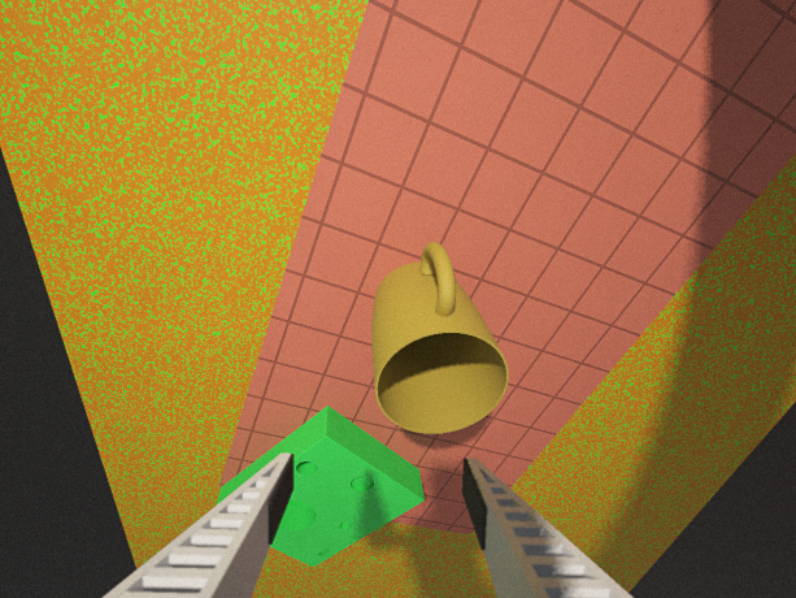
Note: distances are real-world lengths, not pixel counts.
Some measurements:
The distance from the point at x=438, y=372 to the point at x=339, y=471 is 14.2 cm.
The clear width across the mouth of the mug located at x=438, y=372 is 7.6 cm.
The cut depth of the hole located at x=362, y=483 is 0.5 cm.
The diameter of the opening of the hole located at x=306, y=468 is 1.9 cm.
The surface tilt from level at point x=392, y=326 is 89 deg.
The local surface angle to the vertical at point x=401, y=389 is 1 deg.
